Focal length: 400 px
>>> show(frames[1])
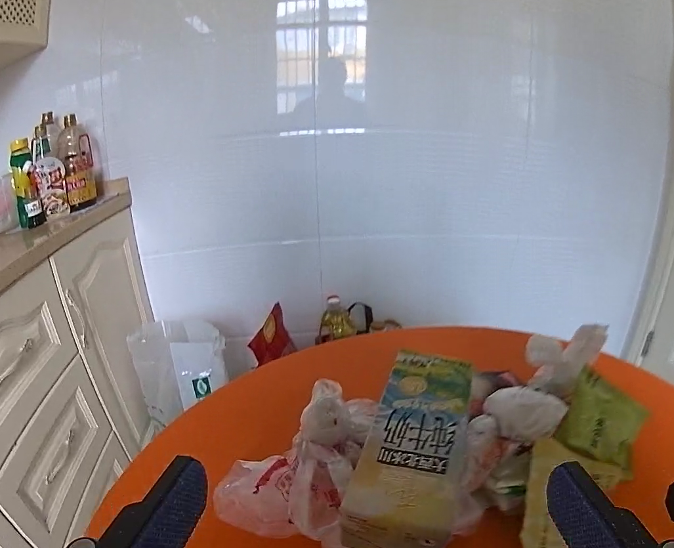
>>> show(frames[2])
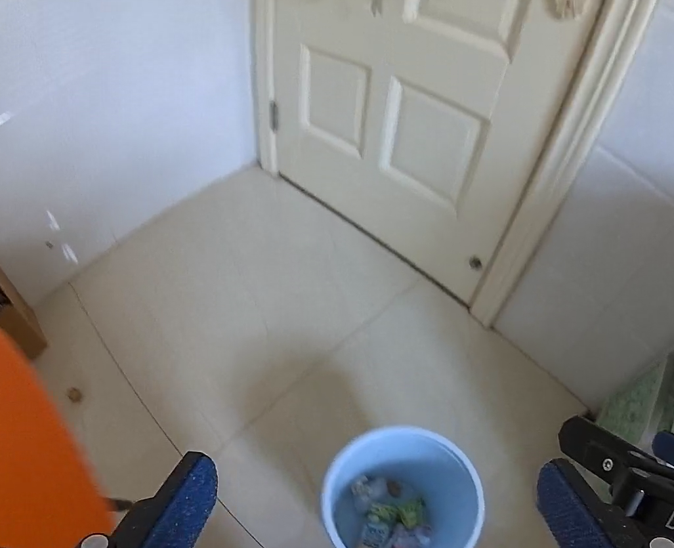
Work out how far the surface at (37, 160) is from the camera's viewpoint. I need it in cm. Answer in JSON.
{"result_cm": 65.4}
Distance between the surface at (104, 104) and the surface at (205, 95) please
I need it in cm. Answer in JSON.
{"result_cm": 21.8}
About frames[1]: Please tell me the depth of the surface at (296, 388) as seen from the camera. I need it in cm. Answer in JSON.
{"result_cm": 35.7}
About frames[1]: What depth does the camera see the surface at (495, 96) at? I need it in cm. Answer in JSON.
{"result_cm": 93.5}
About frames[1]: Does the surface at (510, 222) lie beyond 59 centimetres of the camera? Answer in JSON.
{"result": true}
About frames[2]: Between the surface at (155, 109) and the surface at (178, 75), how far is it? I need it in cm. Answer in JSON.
{"result_cm": 8.5}
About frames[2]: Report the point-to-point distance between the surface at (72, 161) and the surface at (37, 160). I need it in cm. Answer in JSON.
{"result_cm": 8.2}
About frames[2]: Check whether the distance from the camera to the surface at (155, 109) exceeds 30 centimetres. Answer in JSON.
{"result": true}
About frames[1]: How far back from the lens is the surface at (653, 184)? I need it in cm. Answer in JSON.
{"result_cm": 89.8}
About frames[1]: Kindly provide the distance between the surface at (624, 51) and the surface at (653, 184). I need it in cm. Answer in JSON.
{"result_cm": 39.5}
